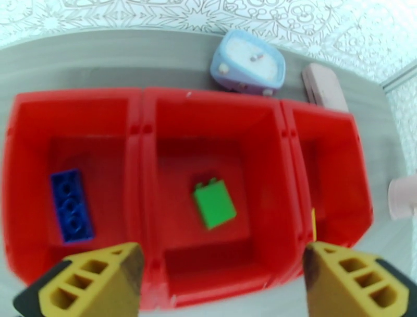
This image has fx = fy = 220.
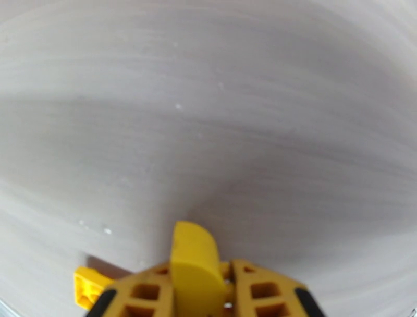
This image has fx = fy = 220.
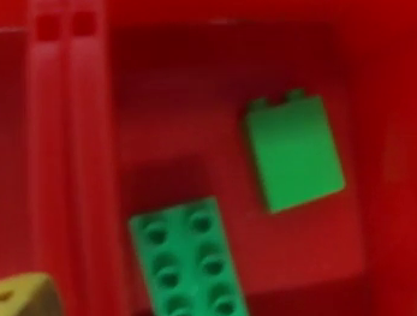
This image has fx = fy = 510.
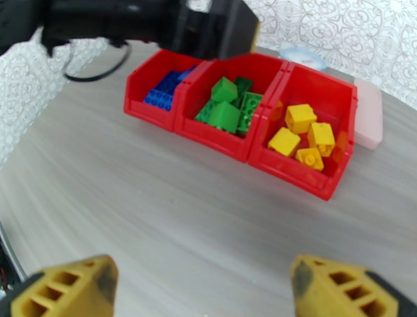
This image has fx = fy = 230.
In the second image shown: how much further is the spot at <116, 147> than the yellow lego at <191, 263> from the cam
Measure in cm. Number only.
3.1
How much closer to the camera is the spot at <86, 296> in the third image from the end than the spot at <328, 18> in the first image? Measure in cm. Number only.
18.9
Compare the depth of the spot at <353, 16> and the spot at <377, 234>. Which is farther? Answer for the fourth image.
spot at <353, 16>
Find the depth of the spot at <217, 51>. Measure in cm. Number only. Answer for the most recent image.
17.4
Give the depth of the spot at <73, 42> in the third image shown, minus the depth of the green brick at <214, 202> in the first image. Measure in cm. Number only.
-8.8
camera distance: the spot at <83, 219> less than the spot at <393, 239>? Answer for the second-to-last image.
yes
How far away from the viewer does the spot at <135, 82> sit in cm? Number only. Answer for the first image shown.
23.1
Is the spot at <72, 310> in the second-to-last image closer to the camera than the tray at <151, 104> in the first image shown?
yes
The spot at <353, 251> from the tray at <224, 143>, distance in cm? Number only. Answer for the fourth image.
23.4
